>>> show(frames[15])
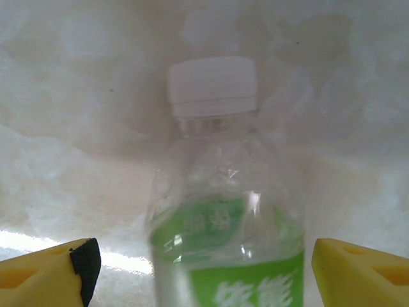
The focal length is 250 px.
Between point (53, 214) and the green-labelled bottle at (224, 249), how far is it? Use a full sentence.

As the crow flies, the green-labelled bottle at (224, 249) to point (53, 214) is 0.093 m.

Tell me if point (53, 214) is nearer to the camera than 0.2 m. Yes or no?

yes

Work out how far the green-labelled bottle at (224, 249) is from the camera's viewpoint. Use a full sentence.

The distance from the camera to the green-labelled bottle at (224, 249) is 0.108 m.

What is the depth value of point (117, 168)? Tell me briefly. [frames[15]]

Point (117, 168) appears at a camera distance of 0.129 m.

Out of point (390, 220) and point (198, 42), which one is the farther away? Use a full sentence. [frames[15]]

Of point (390, 220) and point (198, 42), the one with the larger depth is point (390, 220).

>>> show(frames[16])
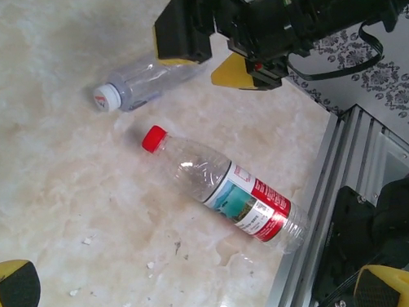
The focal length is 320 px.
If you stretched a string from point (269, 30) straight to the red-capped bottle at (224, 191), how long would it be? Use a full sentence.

Measured in 3D, the distance from point (269, 30) to the red-capped bottle at (224, 191) is 0.175 m.

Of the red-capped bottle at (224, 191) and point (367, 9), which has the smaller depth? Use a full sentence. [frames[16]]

Between the red-capped bottle at (224, 191) and point (367, 9), the one more in the foreground is point (367, 9).

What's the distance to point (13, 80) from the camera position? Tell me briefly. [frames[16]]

Point (13, 80) is at a depth of 0.381 m.

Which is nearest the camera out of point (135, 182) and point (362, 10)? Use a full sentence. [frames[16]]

Of point (135, 182) and point (362, 10), the shallower in depth is point (362, 10).

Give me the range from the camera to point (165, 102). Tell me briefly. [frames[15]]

Along the camera's viewing axis, point (165, 102) is 0.123 m out.

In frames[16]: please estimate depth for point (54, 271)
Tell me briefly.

The camera is separated from point (54, 271) by 0.306 m.

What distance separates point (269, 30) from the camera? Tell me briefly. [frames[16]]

The camera sees point (269, 30) at a depth of 0.285 m.

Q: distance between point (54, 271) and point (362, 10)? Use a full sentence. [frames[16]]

The real-world distance between point (54, 271) and point (362, 10) is approximately 0.355 m.

